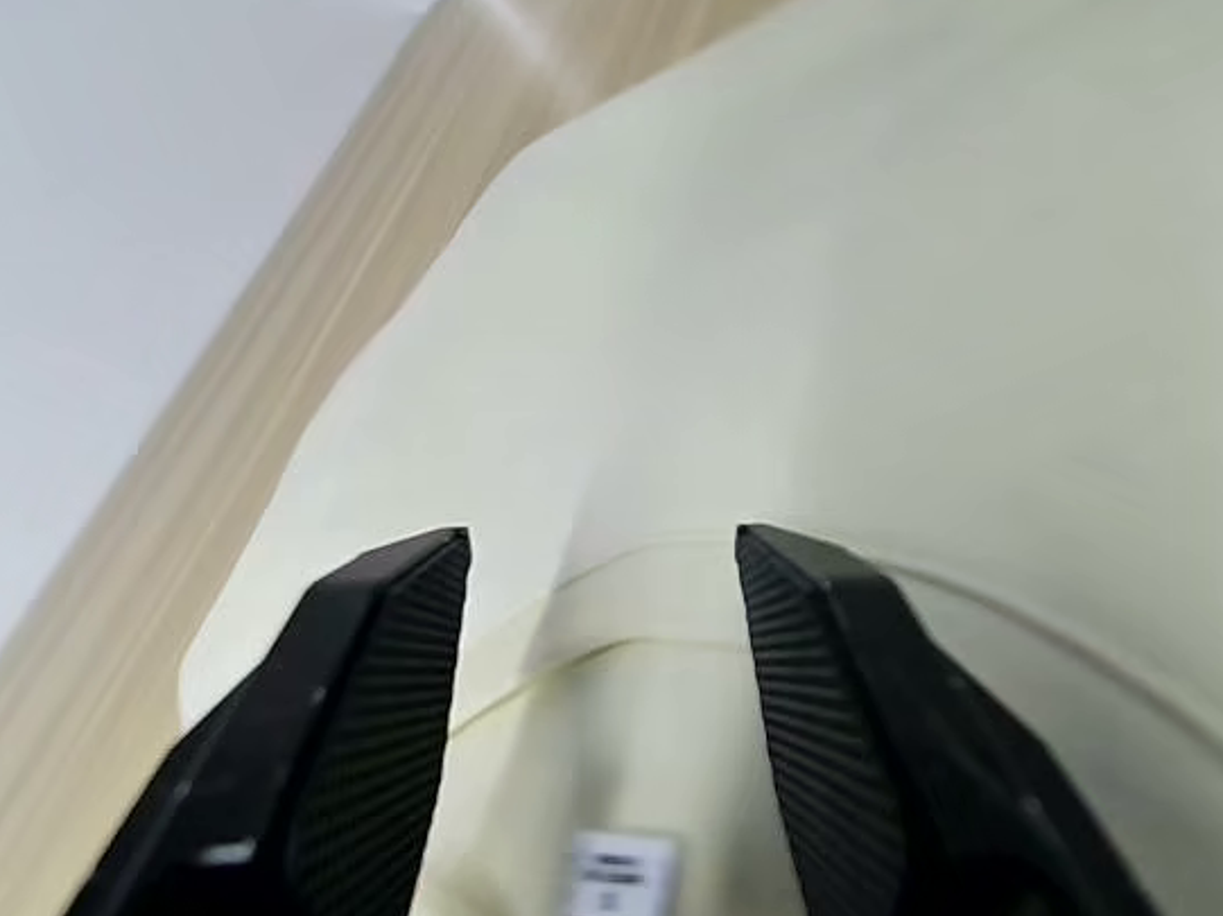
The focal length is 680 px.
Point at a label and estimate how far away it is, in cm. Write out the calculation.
Location: (618, 883)
Opposite edges: (568, 896), (672, 896)
Size in the image = 672 - 568 = 104 px
Real size ≈ 1.5 cm
Depth = focal length × real size / size in the image = 680 × 1.5 / 104 = 9.8 cm
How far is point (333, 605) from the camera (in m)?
0.071
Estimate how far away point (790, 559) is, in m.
0.079
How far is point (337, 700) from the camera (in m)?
0.061
